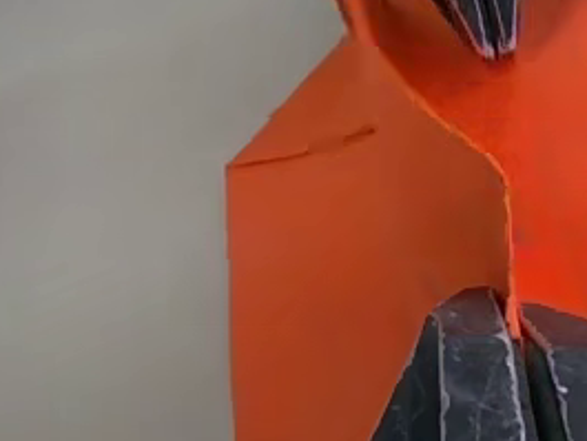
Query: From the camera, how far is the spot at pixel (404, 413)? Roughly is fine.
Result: It's about 7 cm away.
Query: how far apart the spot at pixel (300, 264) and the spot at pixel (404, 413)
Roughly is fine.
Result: Just about 8 cm.
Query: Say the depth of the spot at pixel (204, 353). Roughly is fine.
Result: 16 cm.
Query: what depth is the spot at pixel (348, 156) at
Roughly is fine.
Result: 15 cm.
